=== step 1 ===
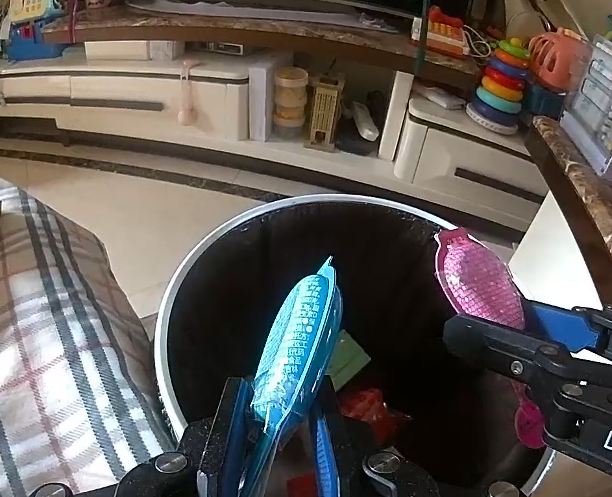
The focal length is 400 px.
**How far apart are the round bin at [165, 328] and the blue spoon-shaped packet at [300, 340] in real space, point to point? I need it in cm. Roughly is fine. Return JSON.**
{"answer_cm": 8}

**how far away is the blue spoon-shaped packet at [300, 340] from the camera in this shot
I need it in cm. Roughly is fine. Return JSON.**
{"answer_cm": 10}

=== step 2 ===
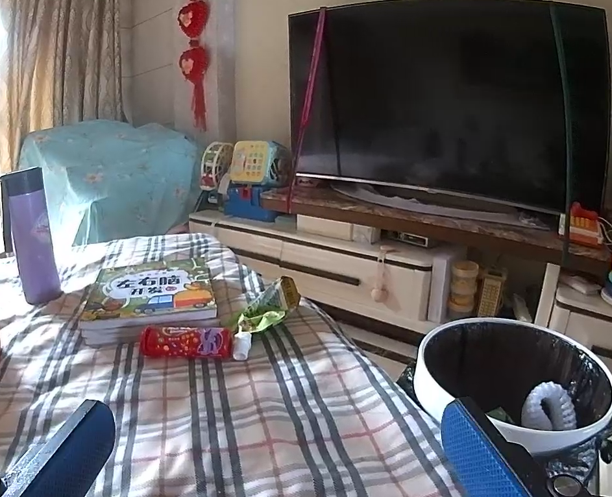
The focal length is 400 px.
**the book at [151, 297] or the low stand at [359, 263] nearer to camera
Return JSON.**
{"answer": "book"}

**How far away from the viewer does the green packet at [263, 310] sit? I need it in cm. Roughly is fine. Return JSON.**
{"answer_cm": 45}

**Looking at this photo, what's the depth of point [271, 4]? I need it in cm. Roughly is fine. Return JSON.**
{"answer_cm": 173}

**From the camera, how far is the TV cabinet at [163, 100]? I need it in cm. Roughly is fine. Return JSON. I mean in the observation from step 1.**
{"answer_cm": 102}

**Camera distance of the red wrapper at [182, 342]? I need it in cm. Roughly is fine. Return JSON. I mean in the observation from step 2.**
{"answer_cm": 37}

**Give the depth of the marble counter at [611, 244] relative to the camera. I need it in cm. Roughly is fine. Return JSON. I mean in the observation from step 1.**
{"answer_cm": 39}

